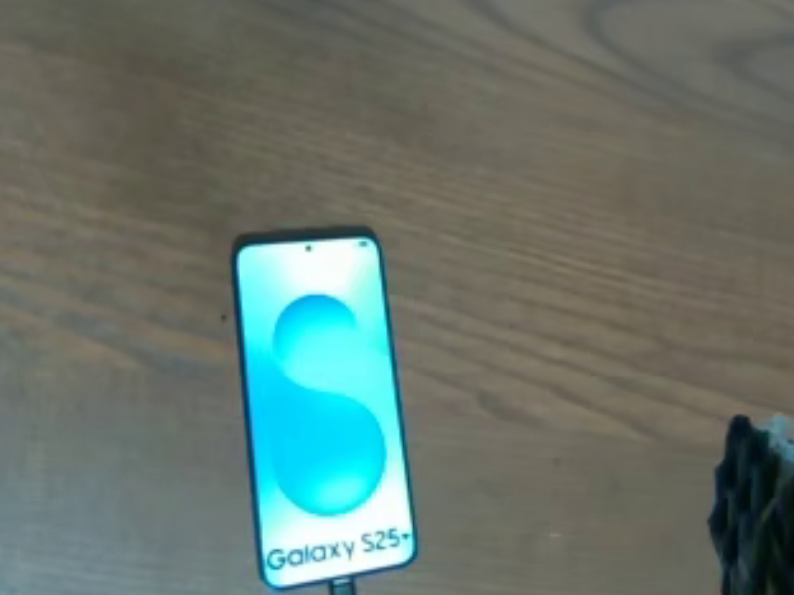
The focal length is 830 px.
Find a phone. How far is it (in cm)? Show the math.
Position in the image: (332, 489)
Edge pixels: (309, 229), (339, 576)
Size in the image = sqrt((339 - 309)**2 + (576 - 229)**2) = 348 px
True size ~ 16.2 cm
Depth = focal length * true size / size in the image = 830 * 16.2 / 348 = 38.6 cm
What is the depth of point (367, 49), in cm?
45.6
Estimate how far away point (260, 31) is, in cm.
44.0
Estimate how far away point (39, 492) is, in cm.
35.4
